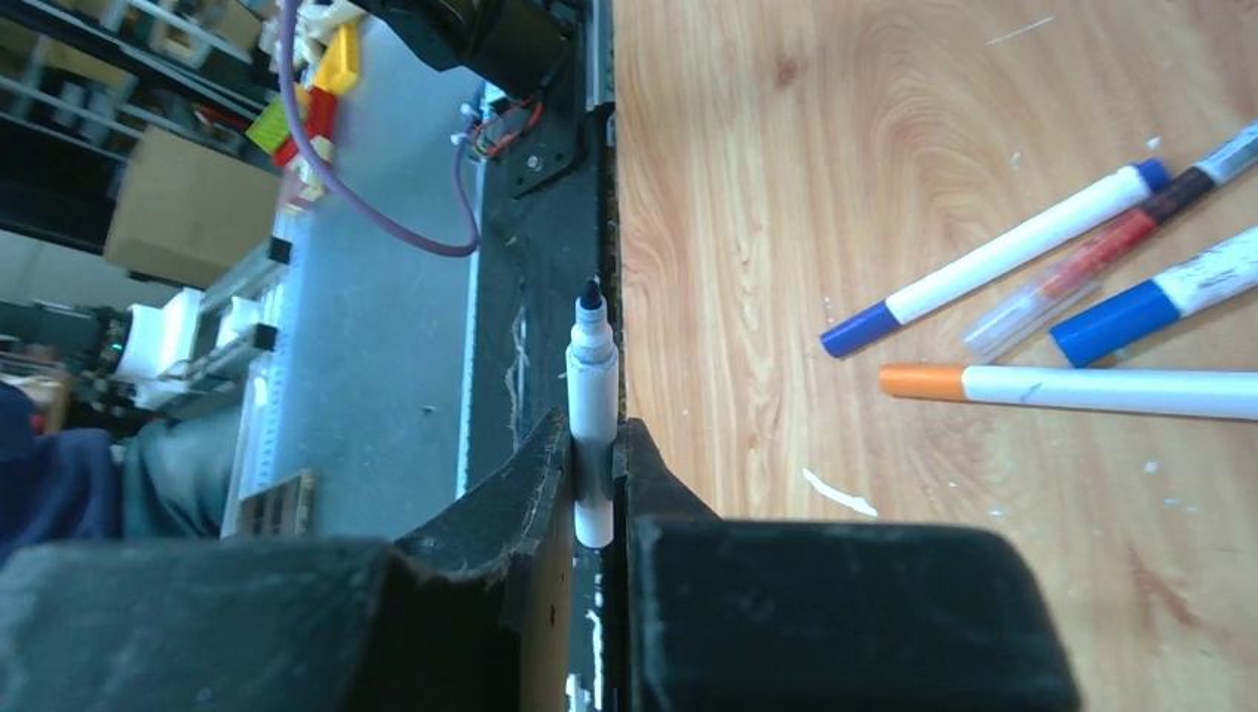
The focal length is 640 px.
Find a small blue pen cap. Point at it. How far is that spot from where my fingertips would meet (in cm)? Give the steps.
Where the fingertips would meet: pixel (597, 429), depth: about 14.9 cm
Small blue pen cap: pixel (1107, 327), depth: about 19.5 cm
Forward = object depth - fingertip depth = 19.5 - 14.9 = 4.6 cm
Right of the fingertips: about 15.6 cm
Down from the fingertips: about -2.6 cm
Distance = sqrt(forward^2 + right^2 + down^2) = sqrt(4.6^2 + 15.6^2 + (-2.6)^2) = 16.5 cm
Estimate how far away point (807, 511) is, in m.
0.26
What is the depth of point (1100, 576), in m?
0.19
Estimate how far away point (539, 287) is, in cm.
41.5
